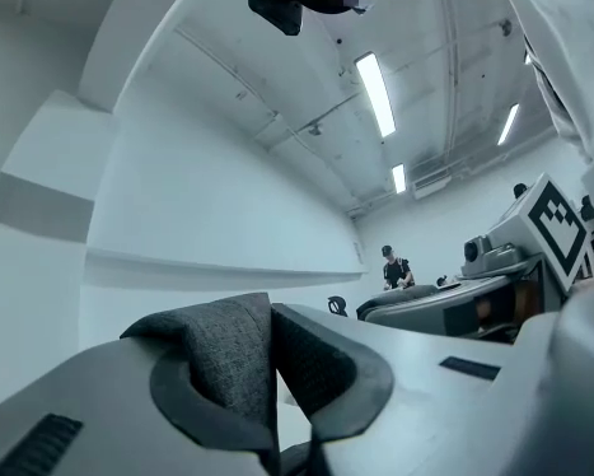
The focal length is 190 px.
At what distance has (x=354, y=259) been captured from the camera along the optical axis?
3.620m

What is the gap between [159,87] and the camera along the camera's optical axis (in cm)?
102.4

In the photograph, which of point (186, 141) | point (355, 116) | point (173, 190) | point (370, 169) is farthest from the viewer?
point (370, 169)

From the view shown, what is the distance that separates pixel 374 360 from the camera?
0.202 ft

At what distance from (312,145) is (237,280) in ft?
6.311

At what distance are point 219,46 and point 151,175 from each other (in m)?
1.316

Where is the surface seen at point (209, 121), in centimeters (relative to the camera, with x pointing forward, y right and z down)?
(143.6, -77.6, -106.0)

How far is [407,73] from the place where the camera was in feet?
5.450

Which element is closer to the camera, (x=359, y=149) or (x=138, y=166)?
(x=138, y=166)

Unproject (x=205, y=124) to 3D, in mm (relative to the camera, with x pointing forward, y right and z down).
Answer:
(1388, -785, -1004)

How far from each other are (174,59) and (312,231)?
7.677 ft

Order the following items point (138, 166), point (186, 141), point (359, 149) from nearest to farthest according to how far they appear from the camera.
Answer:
point (138, 166) < point (186, 141) < point (359, 149)

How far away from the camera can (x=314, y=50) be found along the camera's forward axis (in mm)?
1302

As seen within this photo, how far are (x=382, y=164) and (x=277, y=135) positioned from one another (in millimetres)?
2045

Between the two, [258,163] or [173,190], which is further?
[258,163]

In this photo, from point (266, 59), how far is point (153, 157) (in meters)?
1.372

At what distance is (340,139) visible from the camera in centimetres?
242.5

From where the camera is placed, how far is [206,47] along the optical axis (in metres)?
1.002

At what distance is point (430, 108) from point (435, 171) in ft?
4.513

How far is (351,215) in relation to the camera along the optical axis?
4.422m

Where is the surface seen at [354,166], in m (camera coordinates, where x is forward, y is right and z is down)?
(3.035, 0.967, -1.159)

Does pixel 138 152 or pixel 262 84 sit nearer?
pixel 138 152

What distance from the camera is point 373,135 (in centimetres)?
247.6
